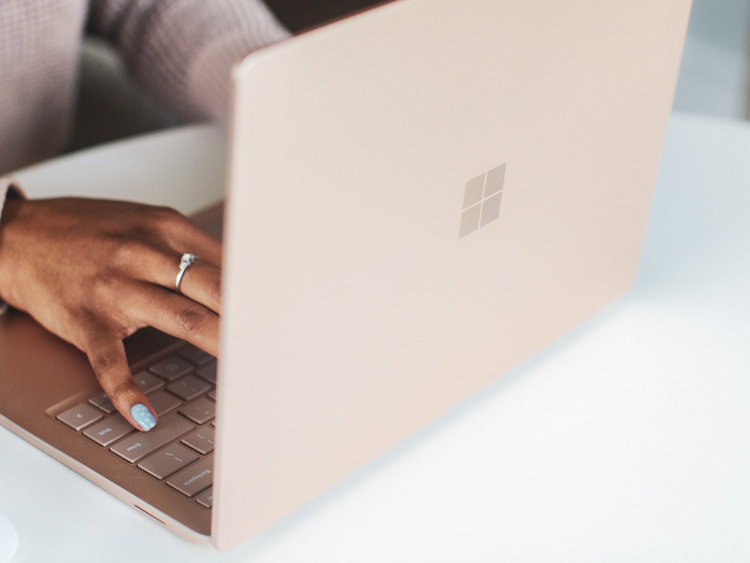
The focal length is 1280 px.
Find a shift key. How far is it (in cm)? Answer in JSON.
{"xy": [152, 438], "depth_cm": 60.0}
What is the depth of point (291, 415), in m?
0.530
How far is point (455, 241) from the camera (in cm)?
56.4
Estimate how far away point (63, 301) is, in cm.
66.8
